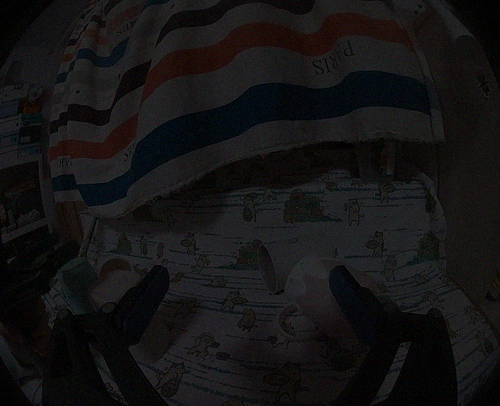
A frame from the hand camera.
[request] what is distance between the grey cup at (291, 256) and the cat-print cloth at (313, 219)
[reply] 4.3 inches
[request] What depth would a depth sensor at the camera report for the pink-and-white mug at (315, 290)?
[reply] 7.2 inches
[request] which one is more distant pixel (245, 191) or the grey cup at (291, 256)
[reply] pixel (245, 191)
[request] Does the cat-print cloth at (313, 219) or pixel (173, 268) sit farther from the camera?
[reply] pixel (173, 268)
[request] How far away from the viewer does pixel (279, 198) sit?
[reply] 13.9 inches
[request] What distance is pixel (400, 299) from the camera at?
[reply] 7.9 inches
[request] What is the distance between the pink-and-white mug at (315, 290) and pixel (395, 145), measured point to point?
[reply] 11.7 inches
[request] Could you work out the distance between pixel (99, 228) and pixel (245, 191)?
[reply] 19.4 inches
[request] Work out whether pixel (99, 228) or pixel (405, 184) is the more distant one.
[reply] pixel (99, 228)
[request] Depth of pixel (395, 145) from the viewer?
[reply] 10.5 inches
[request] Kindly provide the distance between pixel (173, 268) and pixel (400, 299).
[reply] 17.8 inches
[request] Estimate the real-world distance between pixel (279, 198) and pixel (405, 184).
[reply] 10.2 inches
